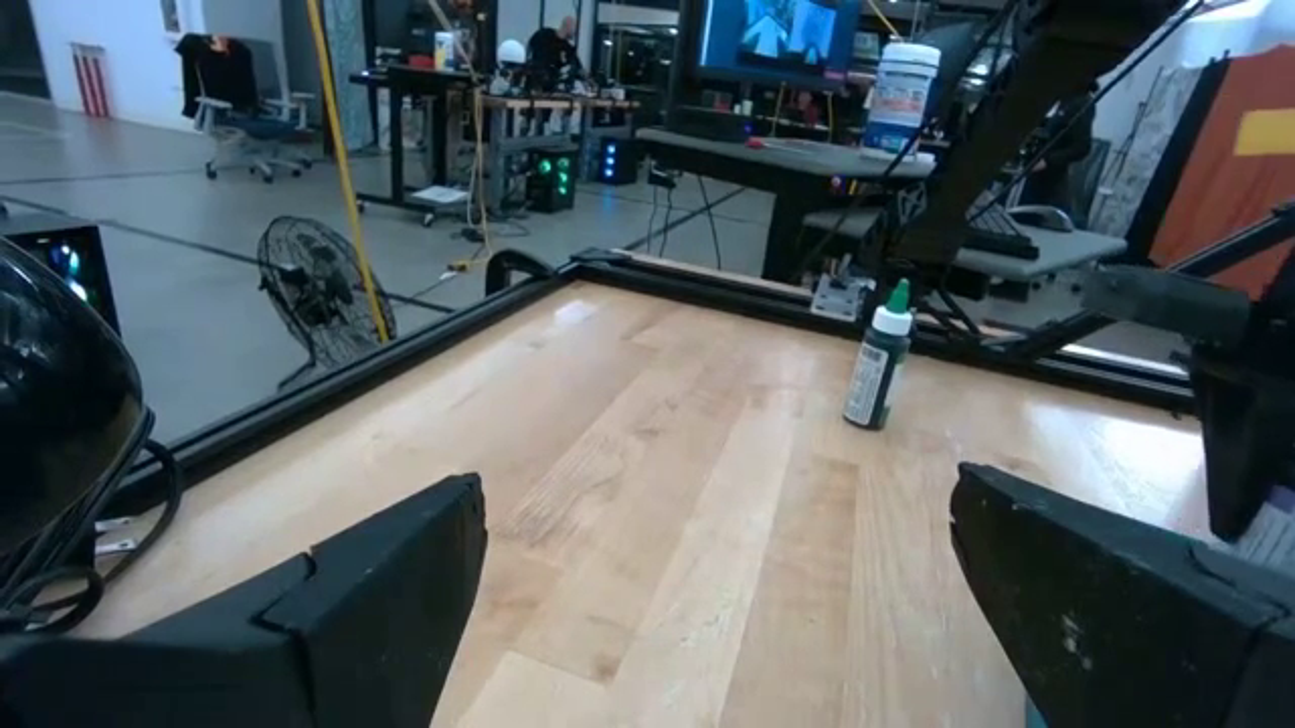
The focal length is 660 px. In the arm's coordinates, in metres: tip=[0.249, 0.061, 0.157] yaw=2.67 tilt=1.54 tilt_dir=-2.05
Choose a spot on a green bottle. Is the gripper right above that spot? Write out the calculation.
Green bottle: at (877, 365)
Where the gripper would land: below the picture
Error right in the picture ≈ 0.181 m
Error up in the picture ≈ 0.390 m
Picture right, in the arm's axes = (cos(yaw), sin(yaw)) = (cos(2.67), sin(2.67)) = (-0.891, 0.454)
Picture up, in the arm's axes = (-sin(yaw), cos(yaw)) = (-0.454, -0.891)
Move = error right × picture right + error up × picture up = 0.181 × (-0.891, 0.454) + 0.390 × (-0.454, -0.891) = (-0.338, -0.265) m
Goal = tip + move = (0.249, 0.061) + (-0.338, -0.265) = (-0.089, -0.204) m
Length of the move = √((-0.338)² + (-0.265)²) = 0.429 m
Lined up (within 0.02 m)? 0.429 ≥ 0.02, so no
